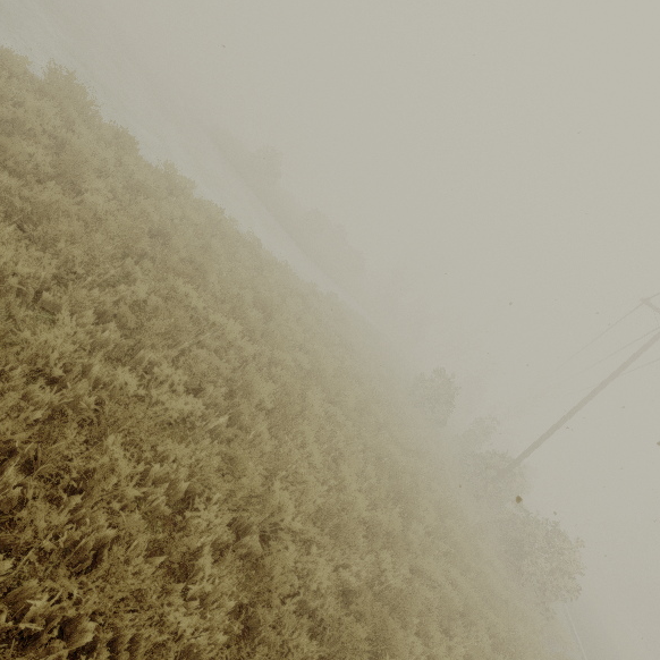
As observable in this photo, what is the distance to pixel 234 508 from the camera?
14.2 ft

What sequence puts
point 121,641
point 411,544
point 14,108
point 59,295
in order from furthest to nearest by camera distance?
1. point 411,544
2. point 14,108
3. point 59,295
4. point 121,641

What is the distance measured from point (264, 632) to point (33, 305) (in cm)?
450

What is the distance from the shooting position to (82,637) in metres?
2.50

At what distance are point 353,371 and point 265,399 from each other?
837cm

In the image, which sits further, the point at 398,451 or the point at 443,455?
the point at 443,455

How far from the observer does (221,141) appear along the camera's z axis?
90.6ft

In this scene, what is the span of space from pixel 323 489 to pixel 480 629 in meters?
5.16

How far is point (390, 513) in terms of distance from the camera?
803 centimetres

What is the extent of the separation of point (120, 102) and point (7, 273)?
1278 cm

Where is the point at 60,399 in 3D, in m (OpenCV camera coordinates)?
(-2.66, 0.69, 3.61)

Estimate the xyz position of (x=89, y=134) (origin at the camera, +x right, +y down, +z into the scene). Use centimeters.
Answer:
(-511, -415, 780)

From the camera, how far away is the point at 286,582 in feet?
14.4

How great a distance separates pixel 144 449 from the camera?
12.1 feet

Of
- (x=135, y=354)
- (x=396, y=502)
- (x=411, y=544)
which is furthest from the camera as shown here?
(x=396, y=502)

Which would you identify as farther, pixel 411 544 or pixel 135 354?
pixel 411 544

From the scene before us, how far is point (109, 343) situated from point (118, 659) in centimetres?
321

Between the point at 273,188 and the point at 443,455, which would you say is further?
the point at 273,188

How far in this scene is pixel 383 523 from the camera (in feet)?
23.3

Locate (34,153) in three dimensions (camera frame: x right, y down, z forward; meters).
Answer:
(-4.59, -2.74, 5.72)
